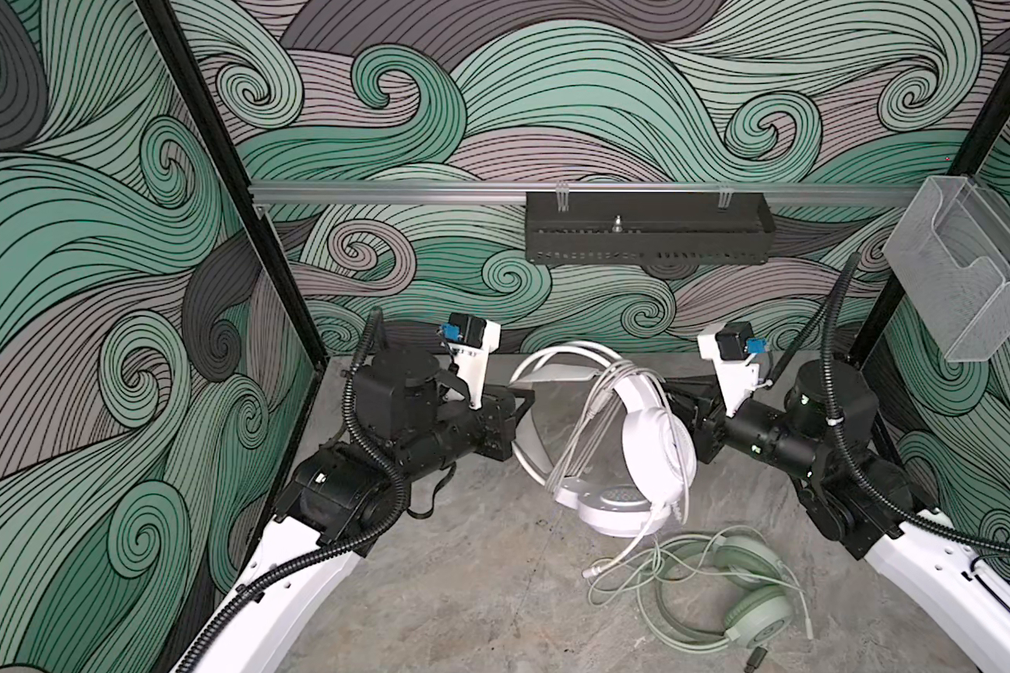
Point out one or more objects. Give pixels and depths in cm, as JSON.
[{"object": "black perforated metal tray", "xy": [657, 232], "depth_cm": 97.7}]
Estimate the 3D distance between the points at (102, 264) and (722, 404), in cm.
76.6
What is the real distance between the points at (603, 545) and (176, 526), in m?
0.653
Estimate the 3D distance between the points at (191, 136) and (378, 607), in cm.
78.3
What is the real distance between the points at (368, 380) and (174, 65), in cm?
71.1
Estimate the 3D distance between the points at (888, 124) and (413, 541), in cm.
104.0
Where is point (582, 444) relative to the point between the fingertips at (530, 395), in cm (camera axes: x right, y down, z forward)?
5.9, 5.2, -7.8
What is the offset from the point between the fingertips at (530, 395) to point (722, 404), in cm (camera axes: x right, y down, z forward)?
20.2, 1.1, -8.2
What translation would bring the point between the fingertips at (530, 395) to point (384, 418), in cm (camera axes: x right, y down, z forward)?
-10.8, 2.1, -20.2
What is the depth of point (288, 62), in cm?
84.2
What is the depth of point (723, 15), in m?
0.798
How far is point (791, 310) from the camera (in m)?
1.212
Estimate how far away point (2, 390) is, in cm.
56.9
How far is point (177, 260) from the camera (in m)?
0.837
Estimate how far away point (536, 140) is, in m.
0.921
